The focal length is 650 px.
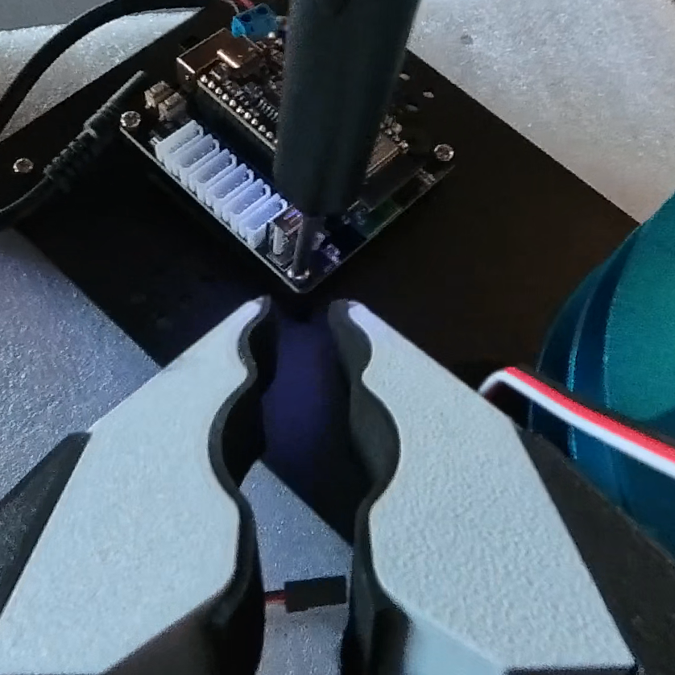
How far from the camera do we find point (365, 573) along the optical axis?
0.07 metres

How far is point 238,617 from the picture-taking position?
7.0 centimetres

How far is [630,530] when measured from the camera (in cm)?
7.9

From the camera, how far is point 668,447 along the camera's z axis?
0.09m

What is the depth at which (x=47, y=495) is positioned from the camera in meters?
0.08

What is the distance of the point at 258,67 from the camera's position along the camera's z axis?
0.17m

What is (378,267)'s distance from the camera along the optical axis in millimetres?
182

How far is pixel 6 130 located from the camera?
0.19 m

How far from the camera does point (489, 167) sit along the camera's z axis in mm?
202
